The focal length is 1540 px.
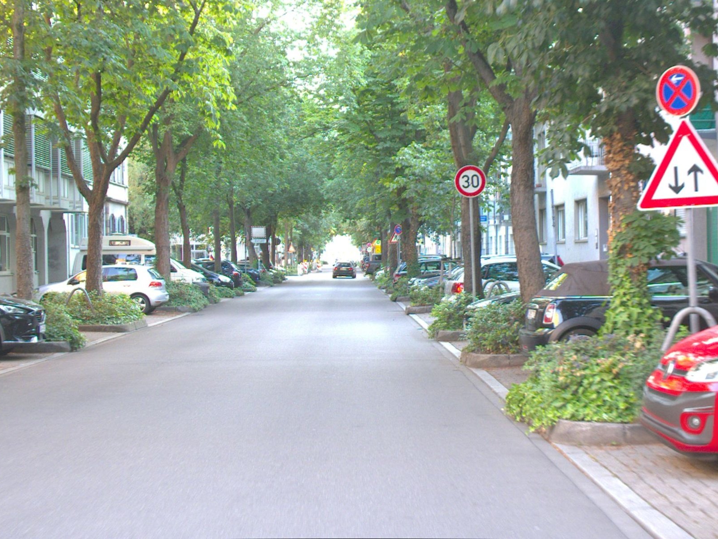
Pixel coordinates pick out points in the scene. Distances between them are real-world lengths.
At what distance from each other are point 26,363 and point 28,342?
1.11m

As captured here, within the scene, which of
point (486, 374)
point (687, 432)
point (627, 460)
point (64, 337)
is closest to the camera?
point (687, 432)

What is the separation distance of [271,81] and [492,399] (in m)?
30.7

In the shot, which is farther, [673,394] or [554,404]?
[554,404]

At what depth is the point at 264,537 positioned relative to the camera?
827 centimetres

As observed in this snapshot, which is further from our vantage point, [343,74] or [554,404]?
[343,74]

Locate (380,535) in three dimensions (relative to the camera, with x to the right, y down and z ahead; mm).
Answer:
(115, 1423, 8282)

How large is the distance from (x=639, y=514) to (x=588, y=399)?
3405 millimetres

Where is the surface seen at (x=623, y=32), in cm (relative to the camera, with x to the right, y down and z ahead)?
(246, -218, 1427)

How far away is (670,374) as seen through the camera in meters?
11.0

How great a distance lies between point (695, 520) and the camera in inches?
349

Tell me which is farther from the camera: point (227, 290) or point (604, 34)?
point (227, 290)

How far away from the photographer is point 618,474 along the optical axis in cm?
1072

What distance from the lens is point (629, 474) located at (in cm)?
1064

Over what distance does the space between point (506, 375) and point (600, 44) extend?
718 centimetres

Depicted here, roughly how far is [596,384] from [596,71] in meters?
2.67

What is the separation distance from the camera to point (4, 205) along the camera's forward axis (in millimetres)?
49911

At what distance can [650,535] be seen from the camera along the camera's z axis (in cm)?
848

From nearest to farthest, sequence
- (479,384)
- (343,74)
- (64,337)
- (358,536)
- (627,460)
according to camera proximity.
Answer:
1. (358,536)
2. (627,460)
3. (479,384)
4. (64,337)
5. (343,74)

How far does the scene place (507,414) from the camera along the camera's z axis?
48.5ft

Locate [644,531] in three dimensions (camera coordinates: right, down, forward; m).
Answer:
(1.60, 1.45, 8.62)

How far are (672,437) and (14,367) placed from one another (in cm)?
1447

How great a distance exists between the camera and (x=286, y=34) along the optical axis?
150 ft
